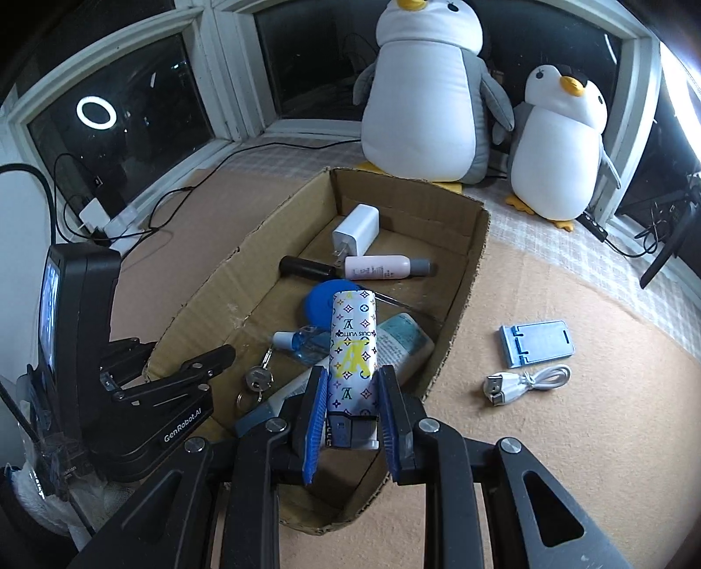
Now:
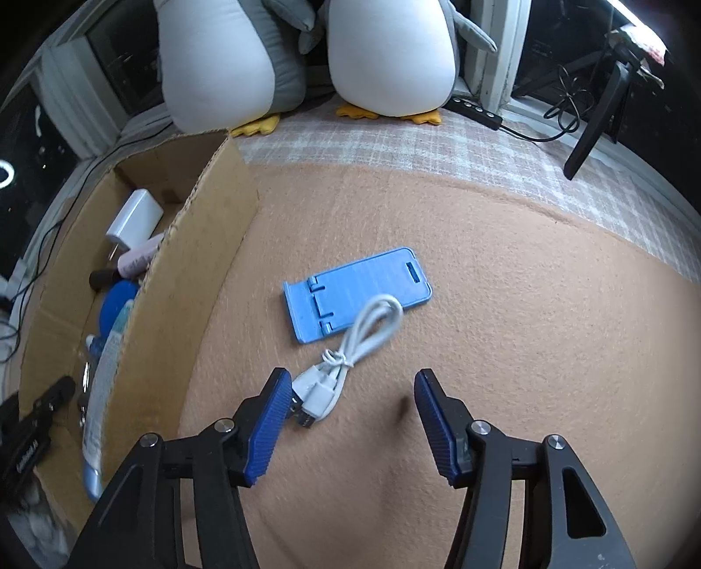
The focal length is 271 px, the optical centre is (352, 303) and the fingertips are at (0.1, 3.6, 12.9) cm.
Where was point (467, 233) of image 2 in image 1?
[588, 318]
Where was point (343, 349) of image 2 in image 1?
[534, 374]
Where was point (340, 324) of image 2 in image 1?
[531, 360]
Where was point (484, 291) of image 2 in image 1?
[595, 355]
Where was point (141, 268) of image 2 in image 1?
[376, 276]
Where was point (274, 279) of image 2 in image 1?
[488, 320]
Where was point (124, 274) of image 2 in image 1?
[350, 275]
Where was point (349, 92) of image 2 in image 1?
[522, 190]
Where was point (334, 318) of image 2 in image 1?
[529, 356]
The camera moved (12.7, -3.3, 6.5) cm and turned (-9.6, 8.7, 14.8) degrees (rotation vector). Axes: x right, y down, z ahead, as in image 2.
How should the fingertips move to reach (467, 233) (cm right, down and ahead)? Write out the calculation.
Match in image 1: (588, 318)
Lens distortion: too large to triangulate
Estimated depth ≈ 16.2 cm
Right of the camera ≈ 7.6 cm
Down from the camera ≈ -4.6 cm
Offset = (right, down, depth) - fingertips = (7.6, -4.6, 16.2) - (0.1, 3.6, 12.9) = (7.5, -8.2, 3.3) cm
Between the fingers? no
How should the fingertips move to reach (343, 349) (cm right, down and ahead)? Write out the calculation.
Match in image 1: (534, 374)
Lens distortion: too large to triangulate
Estimated depth ≈ 13.4 cm
Right of the camera = (x - centre x) * depth / focal length = (343 - 352) * 13.4 / 271 = -0.4 cm
Down from the camera = (y - centre y) * depth / focal length = (349 - 303) * 13.4 / 271 = 2.3 cm
Offset = (right, down, depth) - fingertips = (-0.4, 2.3, 13.4) - (0.1, 3.6, 12.9) = (-0.5, -1.3, 0.5) cm
Between the fingers? maybe
